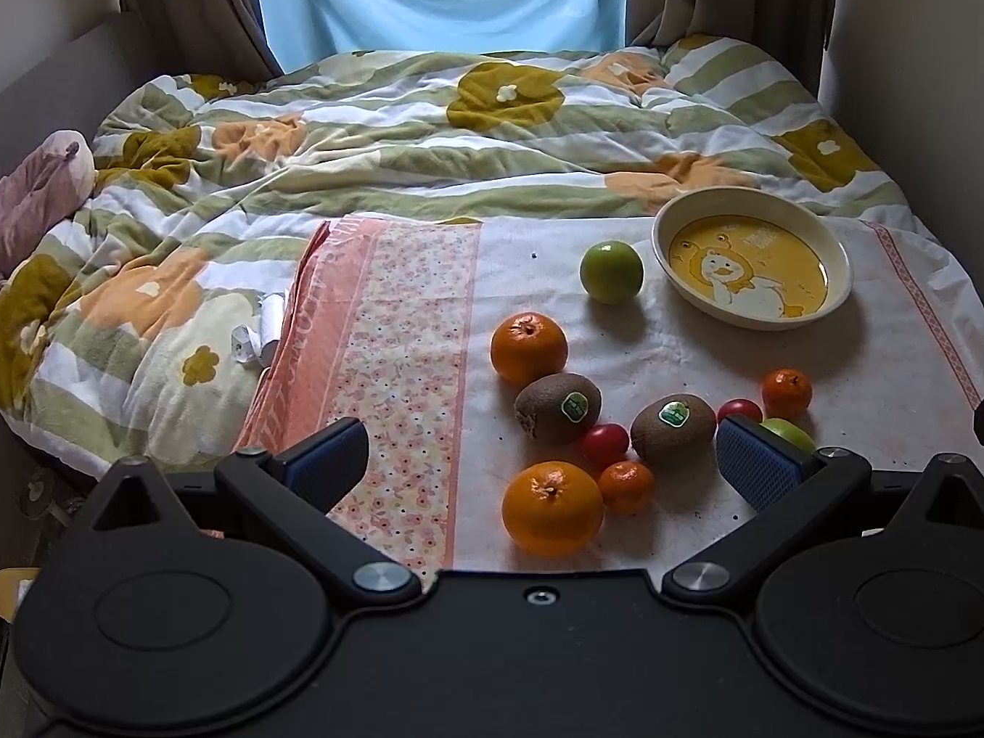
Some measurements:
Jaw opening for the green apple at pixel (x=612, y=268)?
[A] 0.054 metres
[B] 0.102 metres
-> [A]
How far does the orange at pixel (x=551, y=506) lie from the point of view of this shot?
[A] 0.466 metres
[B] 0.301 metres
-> [B]
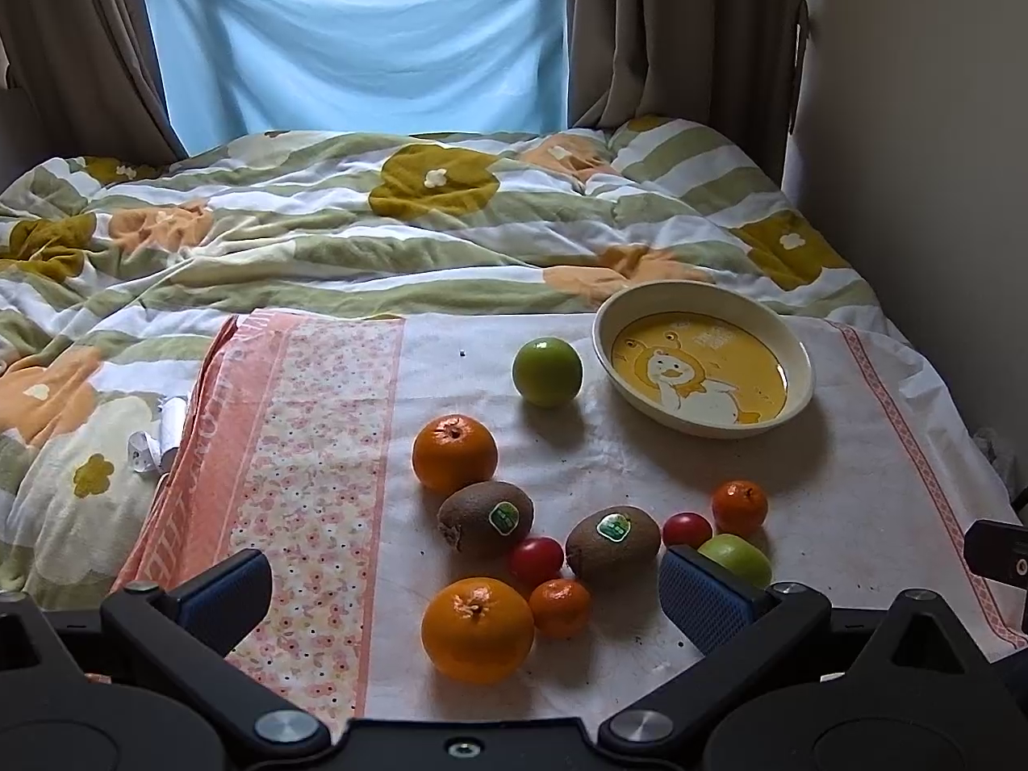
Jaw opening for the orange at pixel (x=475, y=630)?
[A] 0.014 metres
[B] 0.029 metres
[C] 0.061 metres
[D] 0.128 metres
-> [C]
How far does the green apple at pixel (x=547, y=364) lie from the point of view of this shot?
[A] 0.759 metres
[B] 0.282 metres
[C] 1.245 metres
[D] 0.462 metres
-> [D]
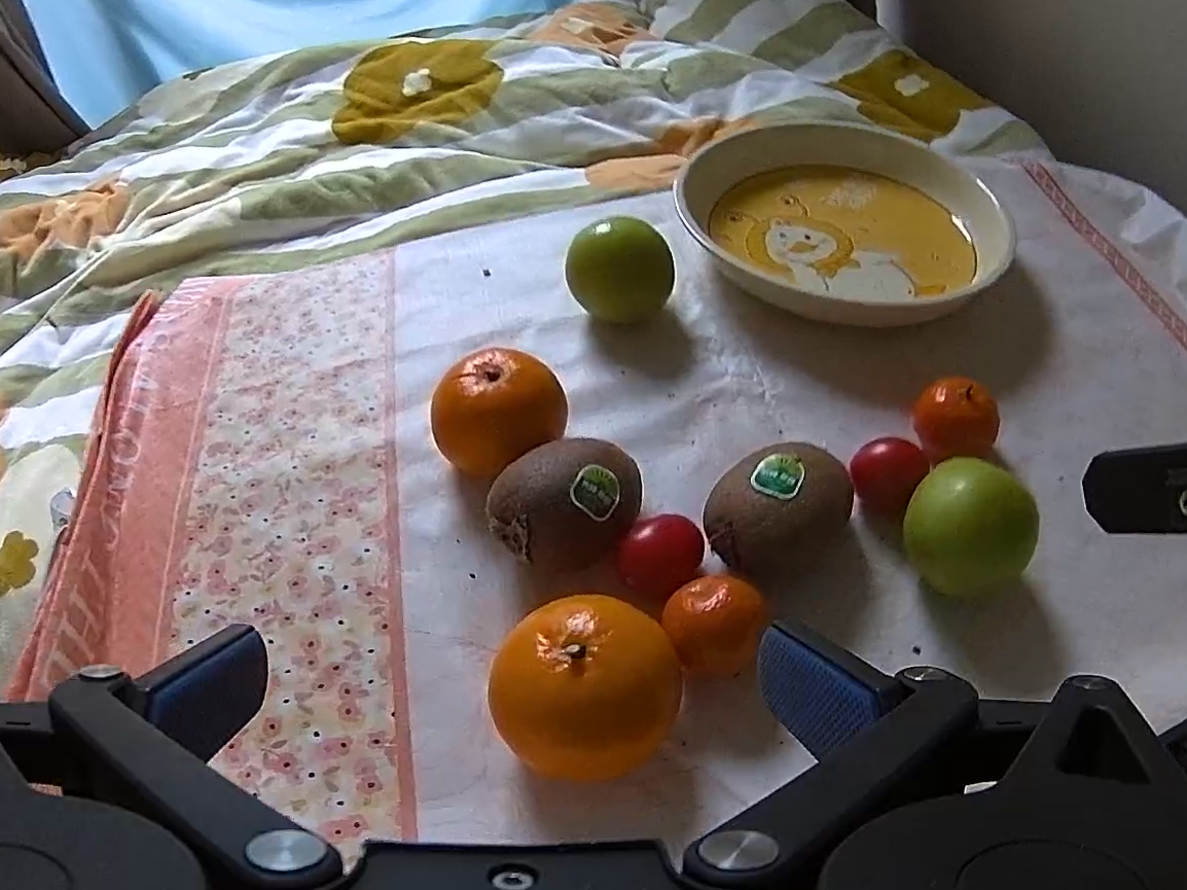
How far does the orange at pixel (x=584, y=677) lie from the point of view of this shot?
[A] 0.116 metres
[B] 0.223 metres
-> [B]
